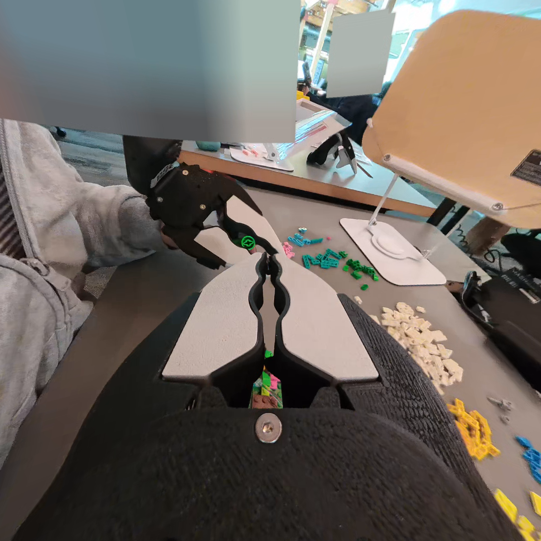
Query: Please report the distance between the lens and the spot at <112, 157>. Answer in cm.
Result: About 206.1 cm.
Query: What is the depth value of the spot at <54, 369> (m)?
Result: About 0.200 m.
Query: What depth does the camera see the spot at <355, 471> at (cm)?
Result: About 4.4 cm.
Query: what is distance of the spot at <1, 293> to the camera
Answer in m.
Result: About 0.146 m.
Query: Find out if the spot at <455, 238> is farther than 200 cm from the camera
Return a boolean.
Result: True
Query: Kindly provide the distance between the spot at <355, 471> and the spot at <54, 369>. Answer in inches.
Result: About 10.4 in.
